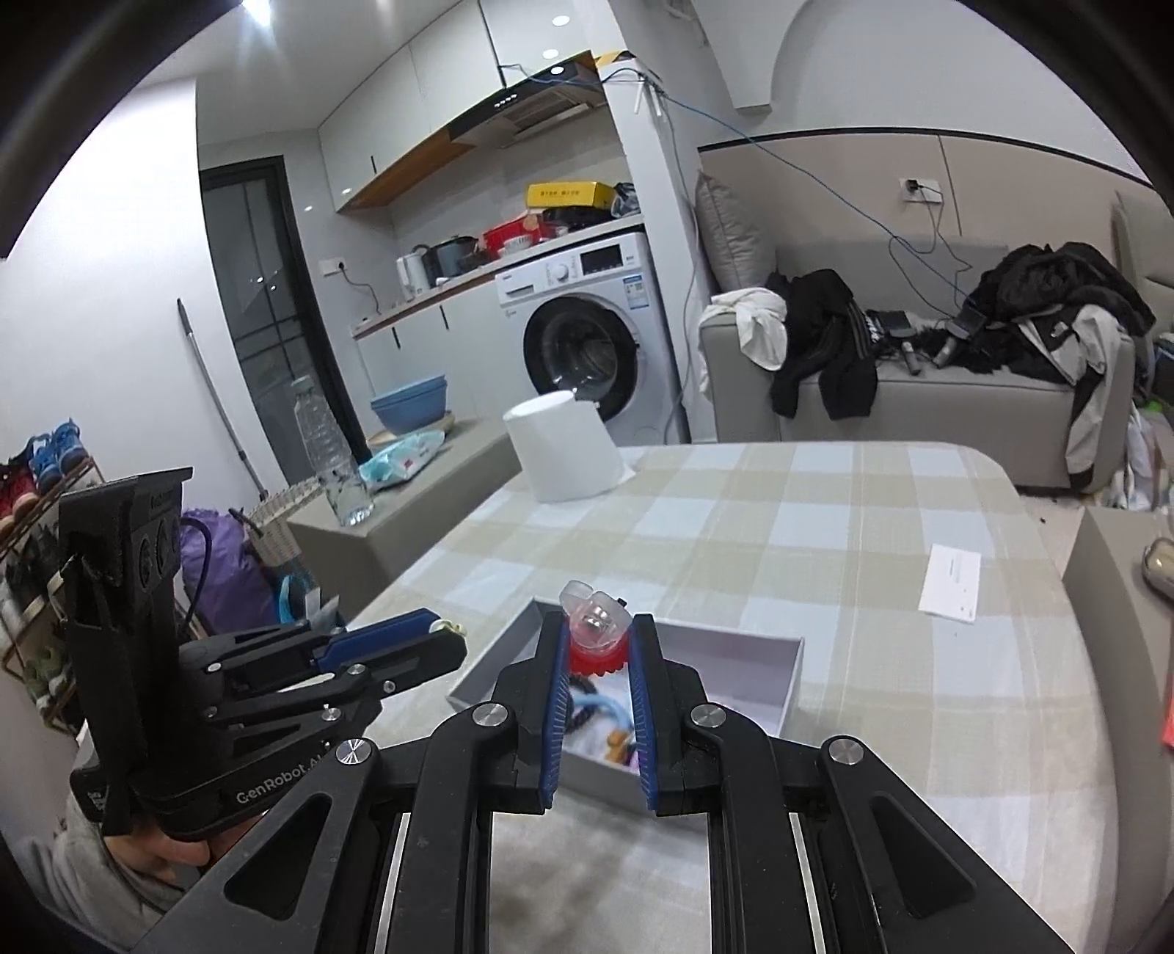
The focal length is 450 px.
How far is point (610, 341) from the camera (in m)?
1.465
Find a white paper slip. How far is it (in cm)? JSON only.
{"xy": [952, 574], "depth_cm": 28.4}
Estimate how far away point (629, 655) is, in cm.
10.9
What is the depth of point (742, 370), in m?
1.119
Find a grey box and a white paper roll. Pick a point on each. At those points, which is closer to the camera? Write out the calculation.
Grey box: at (748, 674), depth ≈ 24.6 cm
White paper roll: at (569, 455), depth ≈ 55.3 cm
Compare the depths: 24.6 < 55.3
Answer: grey box
